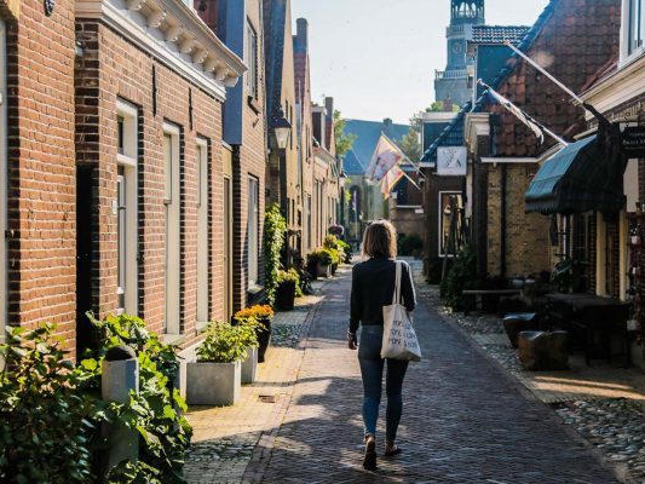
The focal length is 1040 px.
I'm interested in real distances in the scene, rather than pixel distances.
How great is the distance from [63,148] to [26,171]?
2.96 feet

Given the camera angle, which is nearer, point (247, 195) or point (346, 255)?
point (247, 195)

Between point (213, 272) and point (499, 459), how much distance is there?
677 cm

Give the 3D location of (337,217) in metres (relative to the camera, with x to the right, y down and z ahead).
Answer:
(0.93, -1.58, 66.17)

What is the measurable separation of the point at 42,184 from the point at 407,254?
5547 cm

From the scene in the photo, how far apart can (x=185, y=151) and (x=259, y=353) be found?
3645mm

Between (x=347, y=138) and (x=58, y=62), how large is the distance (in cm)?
6404

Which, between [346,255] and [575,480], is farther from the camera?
[346,255]

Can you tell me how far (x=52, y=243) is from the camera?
7.82m

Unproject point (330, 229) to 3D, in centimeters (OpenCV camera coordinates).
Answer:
(45, -66, 5440)

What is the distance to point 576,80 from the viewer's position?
23.2 m

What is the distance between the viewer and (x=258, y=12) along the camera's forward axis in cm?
2029

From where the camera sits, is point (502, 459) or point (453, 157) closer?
point (502, 459)

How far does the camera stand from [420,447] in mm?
8648

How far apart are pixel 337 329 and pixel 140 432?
1412 centimetres

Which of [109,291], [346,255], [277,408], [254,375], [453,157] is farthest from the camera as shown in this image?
[346,255]

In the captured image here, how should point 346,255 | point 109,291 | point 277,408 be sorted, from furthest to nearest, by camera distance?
1. point 346,255
2. point 277,408
3. point 109,291

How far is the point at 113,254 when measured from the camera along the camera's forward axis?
9.18 metres

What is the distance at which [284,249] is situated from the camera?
26.9 m

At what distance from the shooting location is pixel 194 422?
9831 millimetres

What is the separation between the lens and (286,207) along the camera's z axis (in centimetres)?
2807

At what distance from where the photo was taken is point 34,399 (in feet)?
16.9

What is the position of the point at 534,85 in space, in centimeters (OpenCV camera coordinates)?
(491, -364, 2392)
